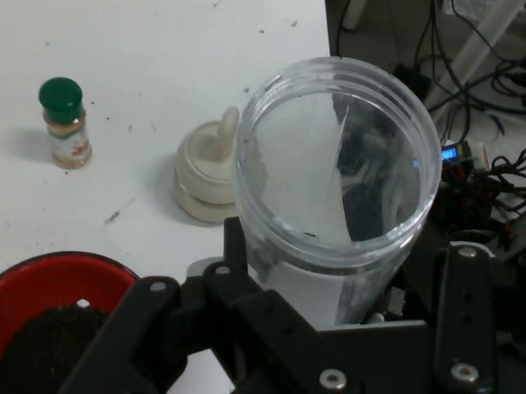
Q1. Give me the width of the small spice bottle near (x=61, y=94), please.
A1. 3.2 centimeters.

